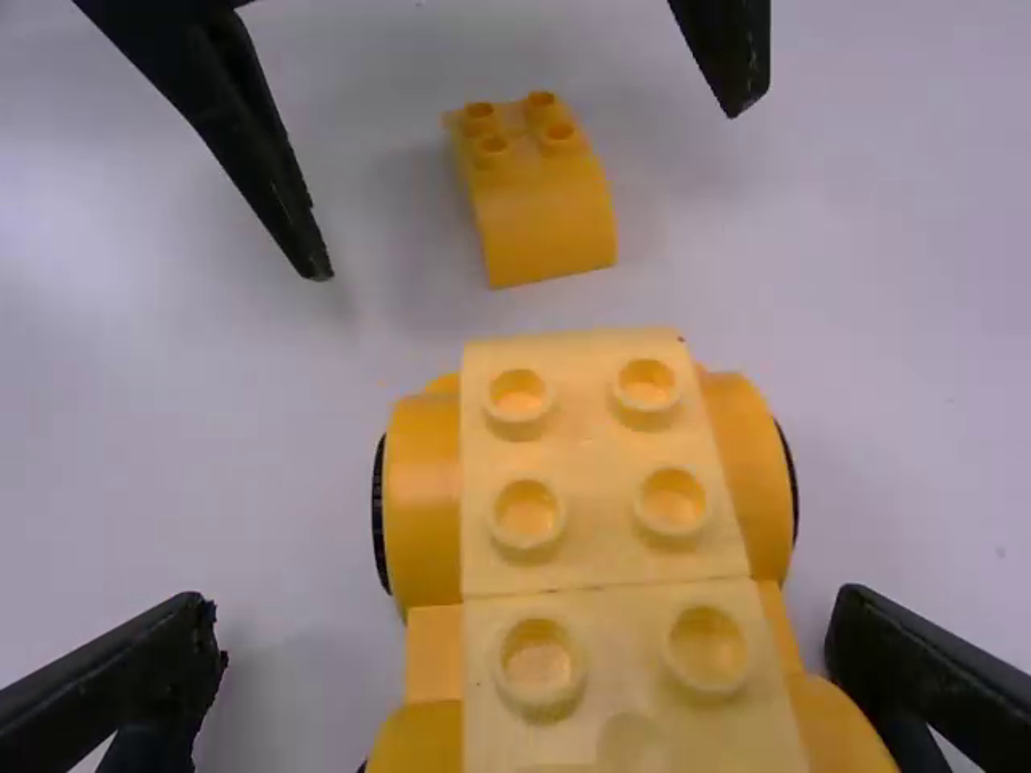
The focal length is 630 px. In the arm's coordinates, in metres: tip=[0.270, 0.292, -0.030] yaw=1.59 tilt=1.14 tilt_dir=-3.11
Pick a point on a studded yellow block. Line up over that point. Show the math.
Studded yellow block: at (527, 165)
Spot straight below the gripper: (522, 625)
Gap right in the image ≈ 0.003 m
Gap up in the image ≈ 0.104 m
Image right, in the arm's axes = (cos(yaw), sin(yaw)) = (cos(1.59), sin(1.59)) = (-0.019, 1.000)
Image up, in the arm's axes = (-sin(yaw), cos(yaw)) = (-1.000, -0.019)
Move = gap right × image right + gap up × image up = 0.003 × (-0.019, 1.000) + 0.104 × (-1.000, -0.019) = (-0.104, 0.001) m
Target = tip + move = (0.270, 0.292) + (-0.104, 0.001) = (0.166, 0.293) m
Distance to move = √((-0.104)² + 0.001²) = 0.104 m
Lined up before the move (within 0.02 m)? 0.104 ≥ 0.02, so no
